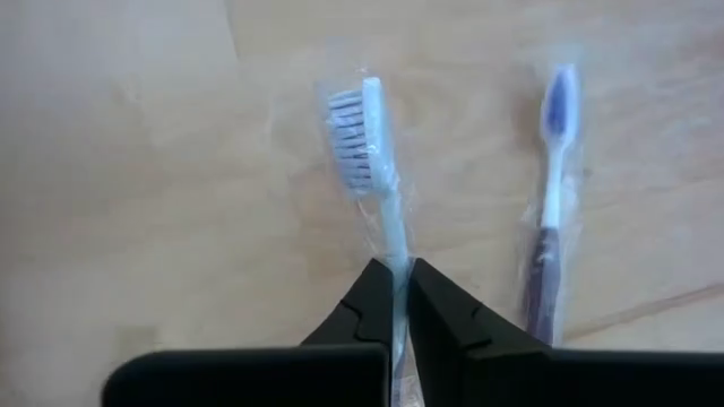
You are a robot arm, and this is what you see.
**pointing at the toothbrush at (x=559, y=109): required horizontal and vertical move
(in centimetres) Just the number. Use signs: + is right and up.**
[7.0, 4.2]

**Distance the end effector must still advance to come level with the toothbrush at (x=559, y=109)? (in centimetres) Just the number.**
6.0

